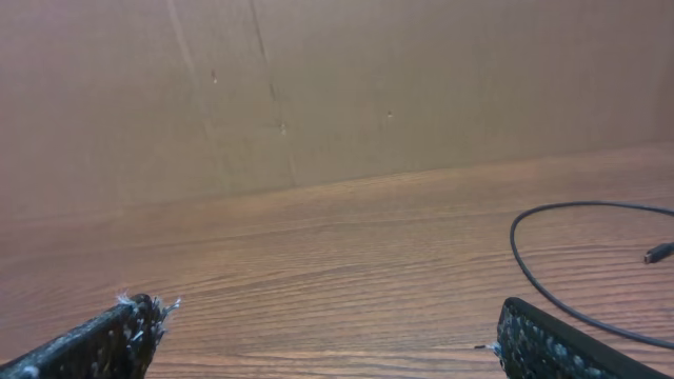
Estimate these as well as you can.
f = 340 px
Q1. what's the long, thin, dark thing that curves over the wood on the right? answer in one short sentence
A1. it's a black cable.

Q2. Say whether pixel column 623, row 296 is located less than 22 cm from the camera that shot this.
A2. No.

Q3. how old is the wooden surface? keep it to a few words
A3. can't tell from the photo

Q4. What's the distance from my viewpoint to the spot at column 657, row 253? A rough figure will do.
A4. That's 33 cm.

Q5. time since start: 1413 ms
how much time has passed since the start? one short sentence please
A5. 1413 ms have passed since the start.

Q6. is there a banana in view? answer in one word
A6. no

